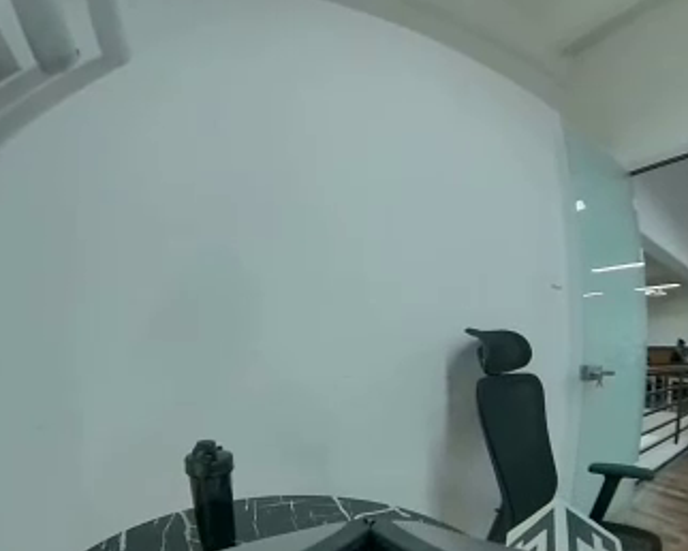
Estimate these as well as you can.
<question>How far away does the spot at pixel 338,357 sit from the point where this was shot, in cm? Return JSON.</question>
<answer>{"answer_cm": 94.5}</answer>
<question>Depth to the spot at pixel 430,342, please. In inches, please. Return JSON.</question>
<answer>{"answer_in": 41.0}</answer>
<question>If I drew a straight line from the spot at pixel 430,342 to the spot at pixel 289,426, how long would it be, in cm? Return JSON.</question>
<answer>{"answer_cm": 53.6}</answer>
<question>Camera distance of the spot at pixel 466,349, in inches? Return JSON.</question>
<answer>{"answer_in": 42.5}</answer>
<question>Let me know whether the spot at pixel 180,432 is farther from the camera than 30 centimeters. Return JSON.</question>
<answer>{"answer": true}</answer>
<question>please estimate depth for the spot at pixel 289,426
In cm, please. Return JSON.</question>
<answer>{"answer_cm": 85.9}</answer>
